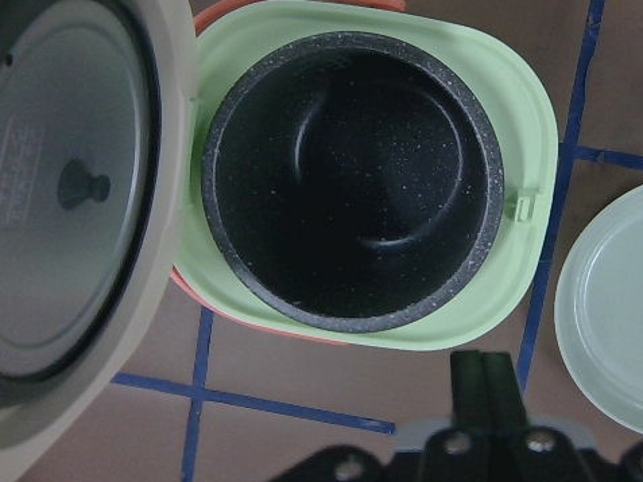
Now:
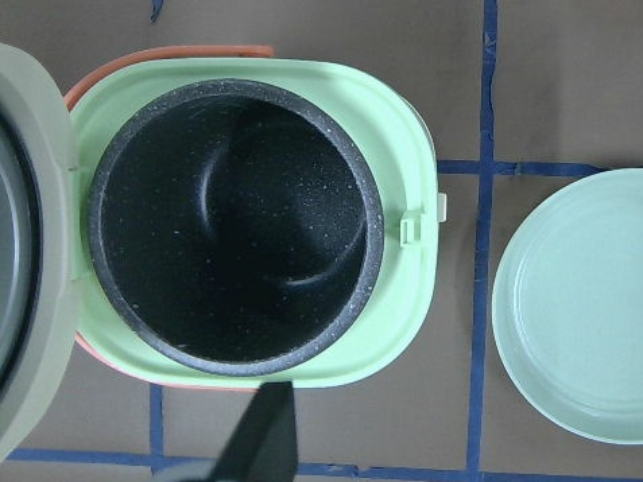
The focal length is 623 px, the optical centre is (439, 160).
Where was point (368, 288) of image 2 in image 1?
[478, 261]
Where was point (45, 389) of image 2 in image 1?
[146, 317]
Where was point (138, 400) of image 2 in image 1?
[186, 332]
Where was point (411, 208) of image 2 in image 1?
[528, 186]
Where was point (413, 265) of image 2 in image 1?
[519, 244]
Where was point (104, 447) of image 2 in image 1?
[147, 372]
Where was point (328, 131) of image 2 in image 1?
[461, 97]
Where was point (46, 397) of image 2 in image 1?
[146, 325]
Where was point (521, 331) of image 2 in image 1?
[578, 317]
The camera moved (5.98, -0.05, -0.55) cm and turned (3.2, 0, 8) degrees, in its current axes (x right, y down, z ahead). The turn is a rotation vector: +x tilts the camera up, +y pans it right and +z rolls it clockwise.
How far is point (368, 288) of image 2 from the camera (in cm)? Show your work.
Same point in image 1: (478, 261)
Lens distortion: small
Corrected for the turn = (478, 261) rotated by (-3.2, 0, -8) degrees = (495, 290)
Disparity in x = 495 - 368 = 127 px
Pixels from centre = 495 - 439 = 56 px
Depth = (focal length * move right - pixels from centre * move ahead) / disparity = (623 * 5.98 - 56 * (-0.55)) / 127 = (3725.54 - (-30.8)) / 127 = 3756.34 / 127 = 29.6 cm
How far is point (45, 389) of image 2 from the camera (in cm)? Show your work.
Same point in image 1: (146, 317)
Lens distortion: small
Corrected for the turn = (146, 317) rotated by (-3.2, 0, -8) degrees = (168, 395)
Disparity in x = 168 - 45 = 123 px
Pixels from centre = 168 - 439 = -271 px
Depth = (focal length * move right - pixels from centre * move ahead) / disparity = (623 * 5.98 - (-271) * (-0.55)) / 123 = (3725.54 - 149.05) / 123 = 3576.49 / 123 = 29.1 cm
